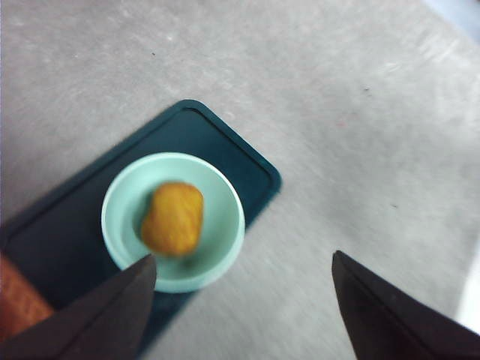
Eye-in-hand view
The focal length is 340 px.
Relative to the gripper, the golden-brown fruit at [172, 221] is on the left.
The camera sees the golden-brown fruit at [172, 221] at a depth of 0.303m.
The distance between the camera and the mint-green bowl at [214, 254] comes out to 0.316m.
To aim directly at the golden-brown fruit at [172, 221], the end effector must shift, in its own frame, down.
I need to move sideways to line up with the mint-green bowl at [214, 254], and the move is 0.030m left.
